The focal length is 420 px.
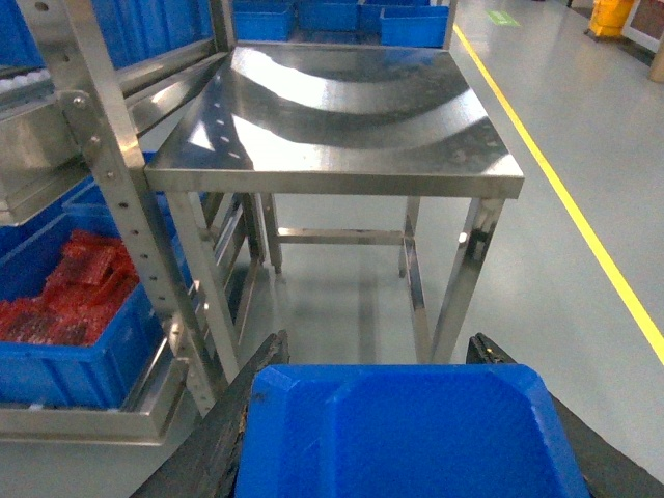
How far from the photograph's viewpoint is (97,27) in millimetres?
464

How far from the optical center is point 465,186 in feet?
1.974

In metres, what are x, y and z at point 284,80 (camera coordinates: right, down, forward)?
(-0.121, -0.380, 0.882)

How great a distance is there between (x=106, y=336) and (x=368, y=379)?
76.8cm

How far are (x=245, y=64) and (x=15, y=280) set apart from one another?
2.282 ft

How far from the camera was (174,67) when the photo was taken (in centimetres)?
81.3

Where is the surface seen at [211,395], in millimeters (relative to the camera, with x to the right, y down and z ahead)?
(-299, 311, 954)

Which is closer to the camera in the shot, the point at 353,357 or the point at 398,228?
the point at 353,357

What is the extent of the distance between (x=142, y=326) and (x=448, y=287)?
0.599 meters

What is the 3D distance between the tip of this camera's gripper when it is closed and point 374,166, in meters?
0.537

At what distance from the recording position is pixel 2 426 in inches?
30.54

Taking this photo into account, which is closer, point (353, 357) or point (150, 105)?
point (150, 105)

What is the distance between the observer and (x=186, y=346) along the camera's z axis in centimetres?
82.2

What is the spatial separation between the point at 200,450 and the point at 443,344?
2.780 ft

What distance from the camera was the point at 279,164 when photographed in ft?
2.006

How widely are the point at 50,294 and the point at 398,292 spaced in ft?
3.385

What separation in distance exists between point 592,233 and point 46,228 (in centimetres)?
196.0

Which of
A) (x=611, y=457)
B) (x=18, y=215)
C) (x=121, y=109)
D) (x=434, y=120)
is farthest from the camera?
(x=434, y=120)

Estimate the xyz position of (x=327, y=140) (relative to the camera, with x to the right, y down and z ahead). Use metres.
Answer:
(-0.024, -0.192, 0.673)

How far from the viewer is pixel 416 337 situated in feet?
3.670

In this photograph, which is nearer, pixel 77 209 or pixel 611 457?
pixel 611 457

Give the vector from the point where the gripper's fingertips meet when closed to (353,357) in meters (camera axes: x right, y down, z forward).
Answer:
(0.025, 0.279, 1.192)

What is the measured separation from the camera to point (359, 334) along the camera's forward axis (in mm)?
1358

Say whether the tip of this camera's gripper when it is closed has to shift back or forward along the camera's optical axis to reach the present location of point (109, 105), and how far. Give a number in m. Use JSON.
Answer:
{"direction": "forward", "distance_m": 0.399}

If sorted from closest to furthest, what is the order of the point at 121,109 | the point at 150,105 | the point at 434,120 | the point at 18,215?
the point at 18,215
the point at 121,109
the point at 150,105
the point at 434,120

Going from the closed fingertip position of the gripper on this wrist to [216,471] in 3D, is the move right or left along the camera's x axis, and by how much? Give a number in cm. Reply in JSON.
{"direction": "left", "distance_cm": 2.7}

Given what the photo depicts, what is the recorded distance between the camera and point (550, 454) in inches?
2.44
